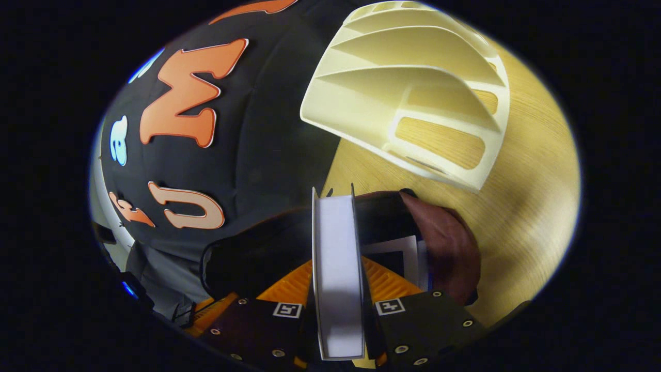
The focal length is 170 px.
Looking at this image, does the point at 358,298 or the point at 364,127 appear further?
the point at 364,127

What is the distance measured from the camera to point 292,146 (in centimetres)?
45.8

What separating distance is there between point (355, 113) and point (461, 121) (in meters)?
0.180

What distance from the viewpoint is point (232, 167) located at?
407 mm

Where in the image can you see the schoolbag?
(439, 247)

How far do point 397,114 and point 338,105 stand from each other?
121 mm

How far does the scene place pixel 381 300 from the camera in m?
0.072

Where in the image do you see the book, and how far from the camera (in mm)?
[336, 268], 101 mm

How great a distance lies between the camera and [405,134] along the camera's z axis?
261 mm

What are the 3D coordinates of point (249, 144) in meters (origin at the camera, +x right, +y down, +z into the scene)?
(-0.224, -0.142, 0.395)

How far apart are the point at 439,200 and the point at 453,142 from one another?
0.094 meters

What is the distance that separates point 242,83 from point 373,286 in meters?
0.485

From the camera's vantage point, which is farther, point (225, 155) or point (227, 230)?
point (227, 230)

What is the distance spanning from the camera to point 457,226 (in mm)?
135

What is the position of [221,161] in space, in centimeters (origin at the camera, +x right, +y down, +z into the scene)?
(-30.7, -9.3, 38.3)

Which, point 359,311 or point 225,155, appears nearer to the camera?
point 359,311

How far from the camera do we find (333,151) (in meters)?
0.535

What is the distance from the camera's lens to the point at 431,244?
0.153 m

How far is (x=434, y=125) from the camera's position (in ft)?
0.657
